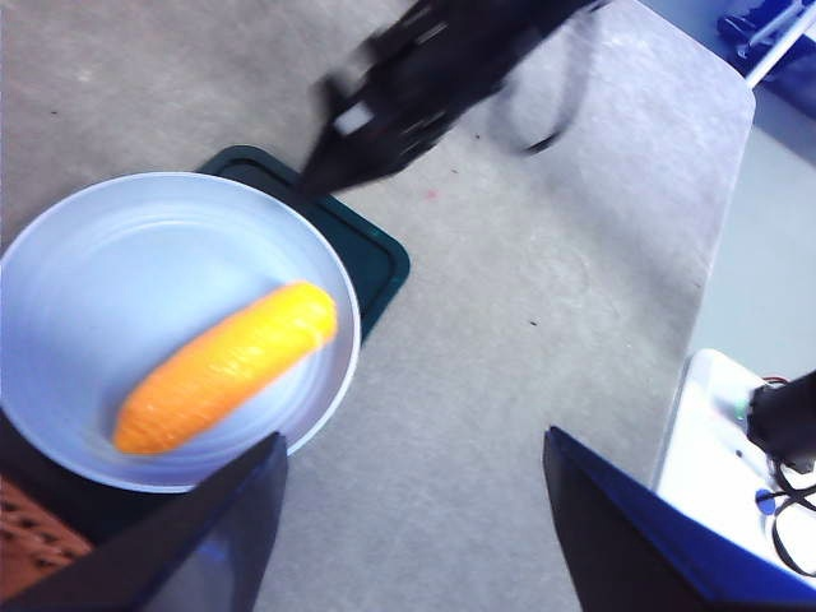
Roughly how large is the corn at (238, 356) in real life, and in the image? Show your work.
Physical size ≈ 14.5 cm
Edges: (114, 446), (327, 293)
Size in the image = sqrt((327 - 114)^2 + (446 - 293)^2) = 262 px
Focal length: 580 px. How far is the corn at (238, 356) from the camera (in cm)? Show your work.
Distance = focal length * physical size / size in the image = 580 * 14.5 / 262 = 32.1 cm
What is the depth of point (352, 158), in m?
0.345
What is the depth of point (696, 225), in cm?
57.5
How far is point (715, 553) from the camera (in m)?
0.075
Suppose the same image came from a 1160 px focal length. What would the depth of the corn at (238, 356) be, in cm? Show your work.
Distance = focal length * physical size / size in the image = 1160 * 14.5 / 262 = 64.2 cm
